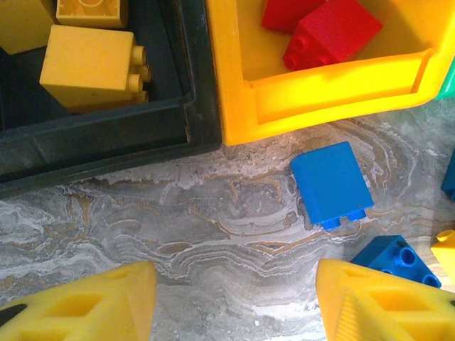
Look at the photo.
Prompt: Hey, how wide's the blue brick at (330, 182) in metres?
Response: ~0.034 meters

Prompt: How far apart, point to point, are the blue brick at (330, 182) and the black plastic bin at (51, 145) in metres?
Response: ~0.133 meters

